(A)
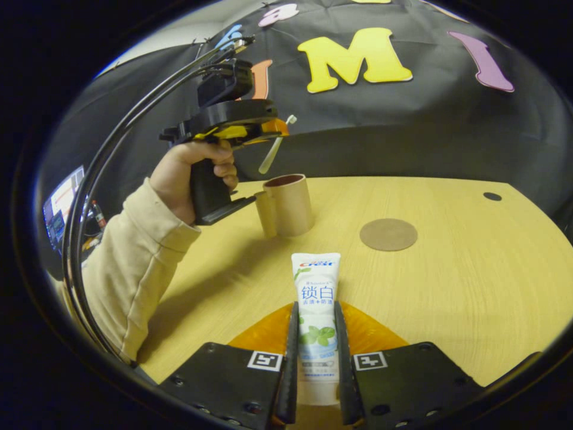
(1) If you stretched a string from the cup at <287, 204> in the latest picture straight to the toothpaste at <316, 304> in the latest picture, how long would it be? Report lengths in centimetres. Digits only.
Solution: 21
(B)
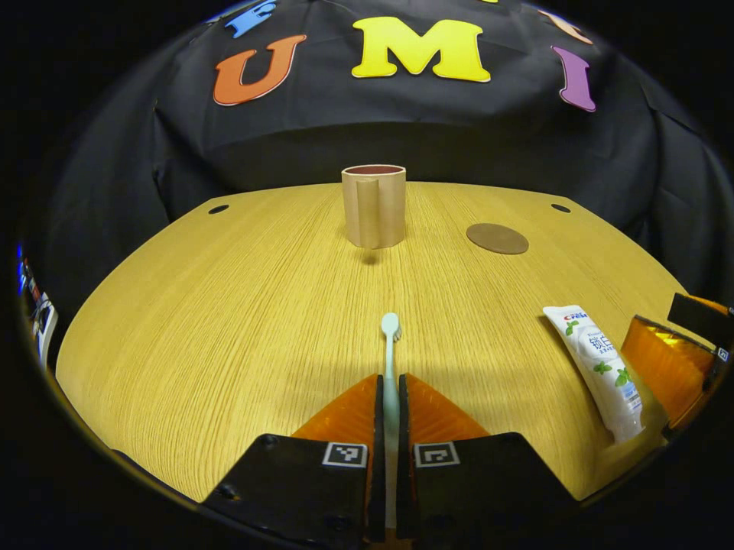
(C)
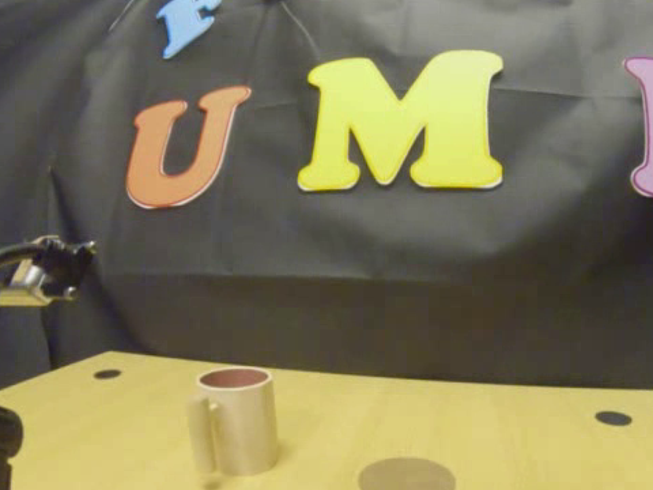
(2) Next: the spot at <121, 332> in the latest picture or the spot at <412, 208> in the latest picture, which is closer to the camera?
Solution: spot at <412, 208> in the latest picture
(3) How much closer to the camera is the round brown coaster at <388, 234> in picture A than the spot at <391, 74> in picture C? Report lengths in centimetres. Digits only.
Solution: 51
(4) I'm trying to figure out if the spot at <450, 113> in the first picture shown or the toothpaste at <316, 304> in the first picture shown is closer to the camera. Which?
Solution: toothpaste at <316, 304> in the first picture shown
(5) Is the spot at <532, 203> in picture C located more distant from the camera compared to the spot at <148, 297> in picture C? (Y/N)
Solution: N
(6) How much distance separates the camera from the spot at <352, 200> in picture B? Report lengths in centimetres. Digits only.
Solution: 25
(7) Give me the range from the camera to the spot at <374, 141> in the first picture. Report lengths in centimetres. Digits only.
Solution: 49
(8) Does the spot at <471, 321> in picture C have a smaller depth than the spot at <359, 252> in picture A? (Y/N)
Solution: N
